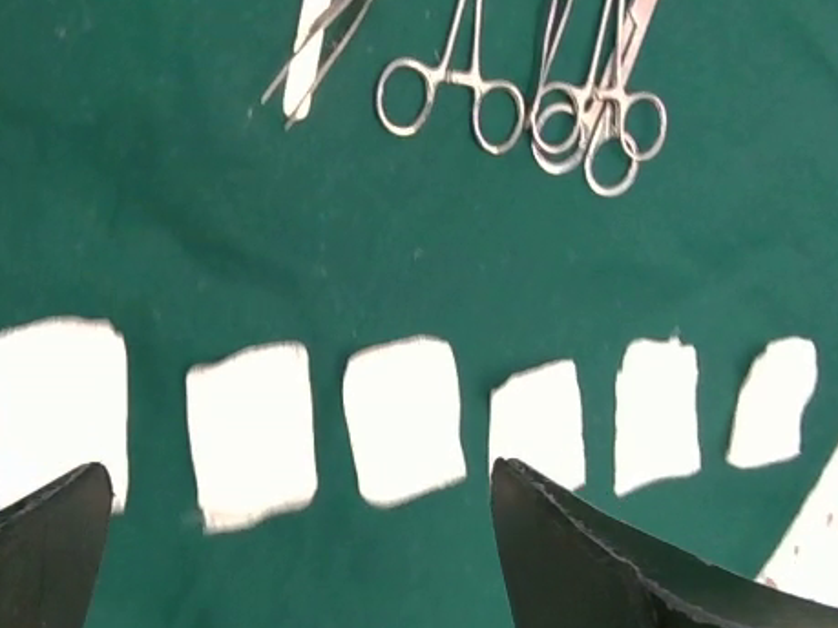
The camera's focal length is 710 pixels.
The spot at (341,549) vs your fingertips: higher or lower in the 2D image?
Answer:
The spot at (341,549) is lower in the 2D image.
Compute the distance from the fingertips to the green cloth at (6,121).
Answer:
Looks like 17.1 centimetres.
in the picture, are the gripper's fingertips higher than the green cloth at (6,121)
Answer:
No.
